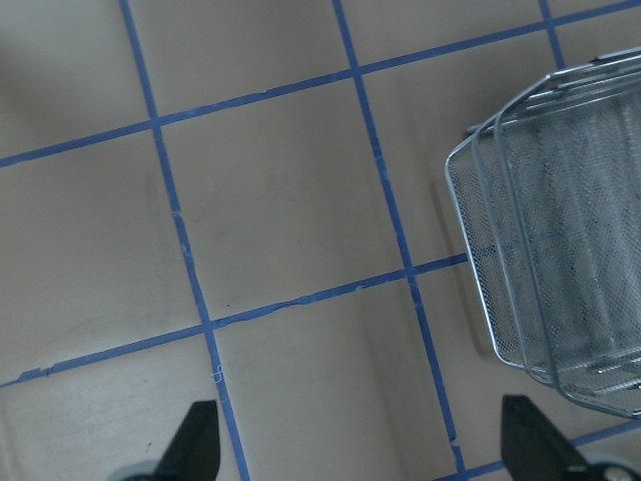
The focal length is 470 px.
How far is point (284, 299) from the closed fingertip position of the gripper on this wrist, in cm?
37.1

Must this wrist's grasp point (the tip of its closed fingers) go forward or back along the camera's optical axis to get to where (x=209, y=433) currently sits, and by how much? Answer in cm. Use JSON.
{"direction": "back", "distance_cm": 2.5}

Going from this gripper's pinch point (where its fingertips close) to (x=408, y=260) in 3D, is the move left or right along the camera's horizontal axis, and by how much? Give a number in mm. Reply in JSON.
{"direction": "right", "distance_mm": 86}

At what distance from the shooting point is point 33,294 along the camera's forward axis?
1.707ft

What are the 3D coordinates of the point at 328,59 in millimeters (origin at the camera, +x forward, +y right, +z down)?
(537, 6, -209)

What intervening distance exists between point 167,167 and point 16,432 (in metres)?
0.340

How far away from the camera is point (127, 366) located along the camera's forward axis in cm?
52.1

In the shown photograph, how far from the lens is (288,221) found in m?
0.530

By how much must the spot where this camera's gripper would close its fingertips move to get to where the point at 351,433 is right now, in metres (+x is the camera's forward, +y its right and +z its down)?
(0.364, 0.020, 0.160)

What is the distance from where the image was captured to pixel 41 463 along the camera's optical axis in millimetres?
515

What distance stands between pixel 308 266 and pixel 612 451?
0.409 meters

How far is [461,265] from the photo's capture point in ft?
1.751

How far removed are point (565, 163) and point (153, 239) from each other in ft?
1.550

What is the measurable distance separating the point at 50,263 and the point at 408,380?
0.424m

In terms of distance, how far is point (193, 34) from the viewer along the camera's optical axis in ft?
1.753

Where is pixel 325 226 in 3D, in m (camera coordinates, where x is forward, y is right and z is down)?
(0.531, 0.003, -0.016)

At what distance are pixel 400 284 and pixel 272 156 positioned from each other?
0.205 m

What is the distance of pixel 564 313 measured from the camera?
0.520 metres

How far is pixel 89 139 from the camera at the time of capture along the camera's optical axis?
0.527 metres

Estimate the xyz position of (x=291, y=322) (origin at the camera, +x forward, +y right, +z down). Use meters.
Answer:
(0.527, -0.035, 0.092)

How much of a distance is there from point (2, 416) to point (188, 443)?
1.741ft

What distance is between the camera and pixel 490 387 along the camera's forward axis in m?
0.530
